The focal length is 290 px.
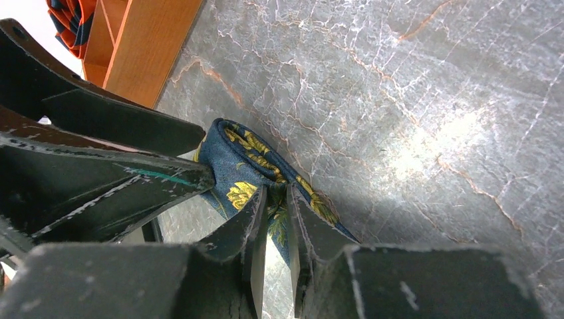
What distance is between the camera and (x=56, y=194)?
0.417 feet

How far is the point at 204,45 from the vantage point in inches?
8.98

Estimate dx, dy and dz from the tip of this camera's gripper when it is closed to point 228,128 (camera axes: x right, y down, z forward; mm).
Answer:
(-28, -35, 14)

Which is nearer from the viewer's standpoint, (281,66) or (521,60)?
(521,60)

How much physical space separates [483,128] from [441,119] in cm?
1.4

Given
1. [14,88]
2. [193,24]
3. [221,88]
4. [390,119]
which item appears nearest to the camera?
[390,119]

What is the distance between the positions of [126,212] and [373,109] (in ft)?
0.425

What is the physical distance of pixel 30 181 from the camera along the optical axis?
0.396 feet

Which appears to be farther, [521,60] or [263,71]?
[263,71]

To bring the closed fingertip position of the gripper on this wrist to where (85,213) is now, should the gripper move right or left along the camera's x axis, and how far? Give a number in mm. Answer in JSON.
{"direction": "left", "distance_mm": 90}

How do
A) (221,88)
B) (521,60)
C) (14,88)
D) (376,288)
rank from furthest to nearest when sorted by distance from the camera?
(221,88) > (14,88) > (521,60) > (376,288)

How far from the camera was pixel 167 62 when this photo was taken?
0.261m

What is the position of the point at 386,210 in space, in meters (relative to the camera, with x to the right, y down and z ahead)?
(0.045, 0.021, 0.122)

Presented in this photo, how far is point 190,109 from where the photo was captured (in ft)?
0.794

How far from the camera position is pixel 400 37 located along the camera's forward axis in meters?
0.118

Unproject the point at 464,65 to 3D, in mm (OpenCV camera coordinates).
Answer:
(66, -34, 102)

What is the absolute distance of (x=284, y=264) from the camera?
0.163 metres

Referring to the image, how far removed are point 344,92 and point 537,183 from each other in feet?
0.261

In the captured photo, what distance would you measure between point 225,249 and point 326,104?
3.75 inches

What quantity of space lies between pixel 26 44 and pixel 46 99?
29 millimetres

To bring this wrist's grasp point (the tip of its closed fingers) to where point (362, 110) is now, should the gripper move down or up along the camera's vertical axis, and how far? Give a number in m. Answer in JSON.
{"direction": "up", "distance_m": 0.039}

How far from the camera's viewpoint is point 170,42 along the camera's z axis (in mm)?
247

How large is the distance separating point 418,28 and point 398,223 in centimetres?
7.9

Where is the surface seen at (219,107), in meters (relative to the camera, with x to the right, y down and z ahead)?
(-0.045, -0.039, 0.211)

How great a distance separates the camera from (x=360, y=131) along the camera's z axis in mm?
131

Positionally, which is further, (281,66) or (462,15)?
(281,66)

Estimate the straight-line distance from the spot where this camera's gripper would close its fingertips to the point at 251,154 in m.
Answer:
0.025
